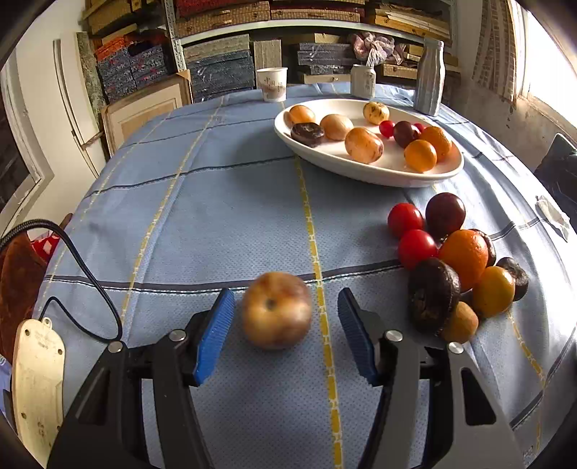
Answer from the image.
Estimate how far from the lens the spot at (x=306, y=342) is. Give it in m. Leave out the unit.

0.122

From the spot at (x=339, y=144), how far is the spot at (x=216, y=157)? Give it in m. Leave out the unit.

0.164

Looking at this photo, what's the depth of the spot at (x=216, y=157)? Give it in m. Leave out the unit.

0.278

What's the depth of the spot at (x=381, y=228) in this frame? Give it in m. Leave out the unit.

0.178

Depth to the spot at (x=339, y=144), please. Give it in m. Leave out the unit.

0.262

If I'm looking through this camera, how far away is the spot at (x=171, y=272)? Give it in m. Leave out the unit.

0.163

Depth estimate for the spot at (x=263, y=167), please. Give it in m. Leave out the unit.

0.249

